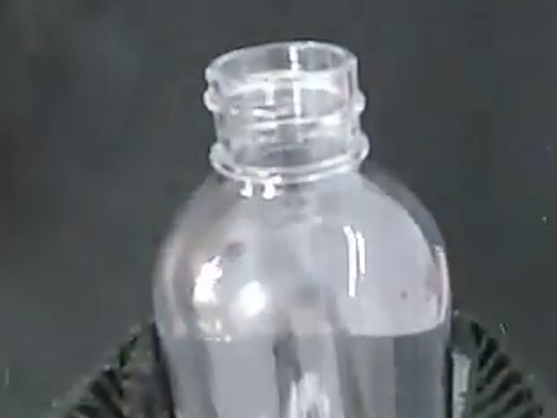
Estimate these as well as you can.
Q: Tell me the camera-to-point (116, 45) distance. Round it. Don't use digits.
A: twenty-three centimetres
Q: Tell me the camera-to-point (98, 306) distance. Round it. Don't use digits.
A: twenty-four centimetres
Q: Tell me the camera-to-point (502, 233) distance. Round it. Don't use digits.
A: twenty-four centimetres
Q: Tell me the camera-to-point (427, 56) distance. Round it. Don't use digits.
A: twenty-four centimetres
